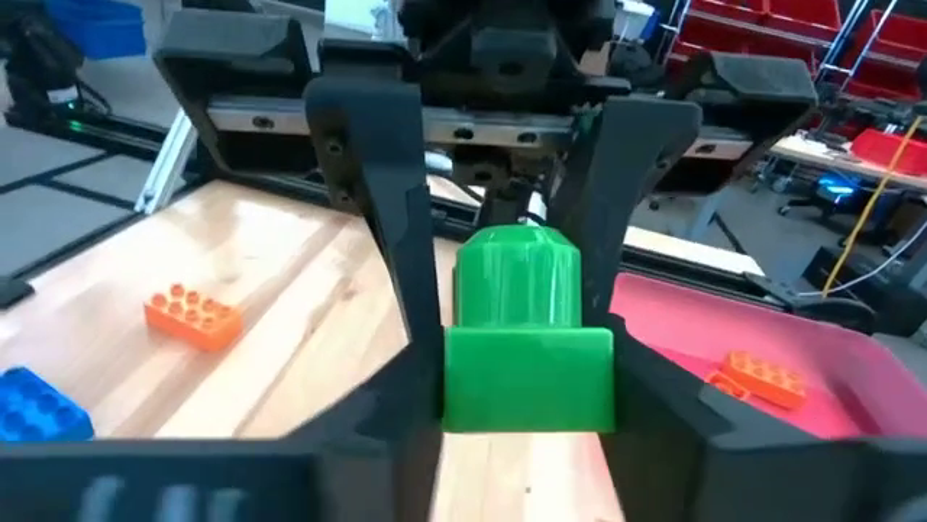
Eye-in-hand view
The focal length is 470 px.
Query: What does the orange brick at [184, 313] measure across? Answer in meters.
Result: 0.035
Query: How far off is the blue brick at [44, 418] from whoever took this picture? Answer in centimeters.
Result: 25.5
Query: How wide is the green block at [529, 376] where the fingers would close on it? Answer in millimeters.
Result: 18
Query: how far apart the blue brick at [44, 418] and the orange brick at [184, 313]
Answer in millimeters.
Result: 101
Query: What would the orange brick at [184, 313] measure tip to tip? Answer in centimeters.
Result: 7.0
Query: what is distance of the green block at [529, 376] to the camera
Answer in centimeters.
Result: 8.6
